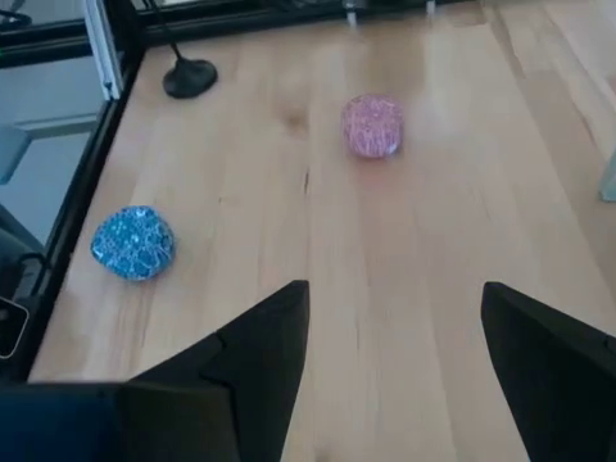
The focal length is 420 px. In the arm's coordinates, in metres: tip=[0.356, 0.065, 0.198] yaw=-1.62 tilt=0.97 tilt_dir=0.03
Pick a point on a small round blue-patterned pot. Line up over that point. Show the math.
Small round blue-patterned pot: at (134, 241)
Where the gripper would land: (416, 433)
Error right in the image ≈ -0.224 m
Error up in the image ≈ 0.143 m
Image right, in the arm's axes = (cos(yaw), sin(yaw)) = (cos(-1.62), sin(-1.62)) = (-0.049, -0.999)
Image up, in the arm's axes = (-sin(yaw), cos(yaw)) = (0.999, -0.049)
Move = error right × image right + error up × image up = -0.224 × (-0.049, -0.999) + 0.143 × (0.999, -0.049) = (0.154, 0.217) m
Target = tip + move = (0.356, 0.065) + (0.154, 0.217) = (0.510, 0.282) m
Distance to move = √(0.154² + 0.217²) = 0.266 m
Already lined up (within 0.02 m)? 0.266 ≥ 0.02, so no
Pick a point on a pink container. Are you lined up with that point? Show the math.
Pink container: at (372, 116)
Where the gripper would land: (416, 433)
Error right in the image ≈ -0.020 m
Error up in the image ≈ 0.271 m
Image right, in the arm's axes = (cos(yaw), sin(yaw)) = (cos(-1.62), sin(-1.62)) = (-0.049, -0.999)
Image up, in the arm's axes = (-sin(yaw), cos(yaw)) = (0.999, -0.049)
Move = error right × image right + error up × image up = -0.020 × (-0.049, -0.999) + 0.271 × (0.999, -0.049) = (0.272, 0.007) m
Target = tip + move = (0.356, 0.065) + (0.272, 0.007) = (0.628, 0.072) m
Distance to move = √(0.272² + 0.007²) = 0.272 m
Lined up (within 0.02 m)? 0.272 ≥ 0.02, so no
